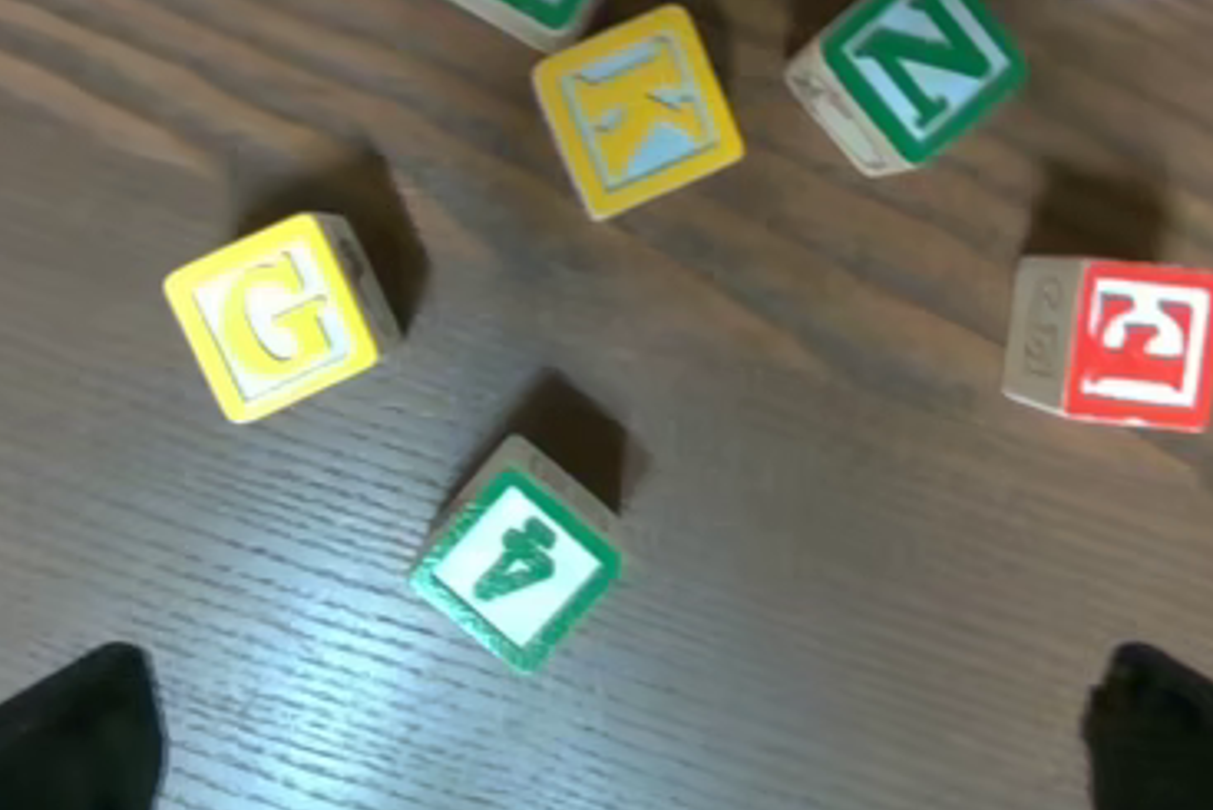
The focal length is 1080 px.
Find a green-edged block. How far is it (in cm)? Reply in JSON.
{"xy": [517, 573], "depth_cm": 19.8}
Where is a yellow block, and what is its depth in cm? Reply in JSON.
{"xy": [626, 90], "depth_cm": 19.3}
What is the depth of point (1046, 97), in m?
0.227
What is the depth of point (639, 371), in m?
0.227
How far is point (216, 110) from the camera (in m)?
0.219
